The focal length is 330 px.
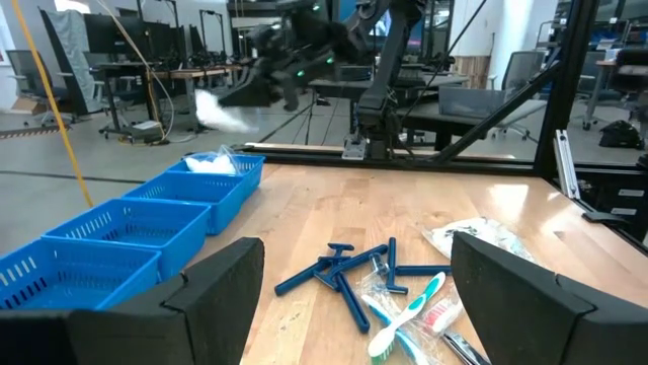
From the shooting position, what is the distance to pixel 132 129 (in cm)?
407.3

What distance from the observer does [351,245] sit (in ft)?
1.451

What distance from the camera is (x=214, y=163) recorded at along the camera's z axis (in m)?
0.605

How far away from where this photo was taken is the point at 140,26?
3508 mm

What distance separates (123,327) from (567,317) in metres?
0.074

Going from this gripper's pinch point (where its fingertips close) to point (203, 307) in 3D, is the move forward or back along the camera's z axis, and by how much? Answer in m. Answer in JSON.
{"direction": "back", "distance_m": 0.046}

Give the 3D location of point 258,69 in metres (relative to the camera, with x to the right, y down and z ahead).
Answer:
(-0.104, -0.178, 0.499)

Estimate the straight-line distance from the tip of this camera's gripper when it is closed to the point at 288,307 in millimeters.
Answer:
264

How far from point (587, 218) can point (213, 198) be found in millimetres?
618

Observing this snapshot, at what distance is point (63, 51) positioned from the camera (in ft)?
15.520

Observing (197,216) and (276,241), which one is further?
(276,241)

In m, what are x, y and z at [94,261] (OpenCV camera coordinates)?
(-0.253, 0.081, 0.354)

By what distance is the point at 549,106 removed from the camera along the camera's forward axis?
65.9cm

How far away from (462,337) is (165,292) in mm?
307

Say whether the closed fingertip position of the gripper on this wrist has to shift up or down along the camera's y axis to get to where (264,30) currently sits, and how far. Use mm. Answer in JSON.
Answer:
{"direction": "up", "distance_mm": 250}

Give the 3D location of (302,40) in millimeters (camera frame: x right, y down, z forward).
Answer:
(-39, -232, 519)

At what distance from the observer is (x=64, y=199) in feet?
8.668

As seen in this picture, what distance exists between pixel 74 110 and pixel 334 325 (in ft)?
20.732

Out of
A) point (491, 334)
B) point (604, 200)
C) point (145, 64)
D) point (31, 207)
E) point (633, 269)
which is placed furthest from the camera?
point (145, 64)

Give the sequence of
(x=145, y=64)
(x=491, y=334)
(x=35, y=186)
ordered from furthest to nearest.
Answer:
(x=145, y=64) > (x=35, y=186) > (x=491, y=334)

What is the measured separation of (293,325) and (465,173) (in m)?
0.552

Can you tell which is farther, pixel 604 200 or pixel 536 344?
pixel 604 200

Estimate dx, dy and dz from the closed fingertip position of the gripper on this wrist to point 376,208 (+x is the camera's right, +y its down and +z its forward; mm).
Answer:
(75, 19, 458)

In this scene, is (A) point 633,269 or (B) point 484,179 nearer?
(A) point 633,269

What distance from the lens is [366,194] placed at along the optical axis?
0.623m

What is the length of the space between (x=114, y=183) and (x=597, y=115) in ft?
20.137

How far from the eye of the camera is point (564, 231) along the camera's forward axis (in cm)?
49.2
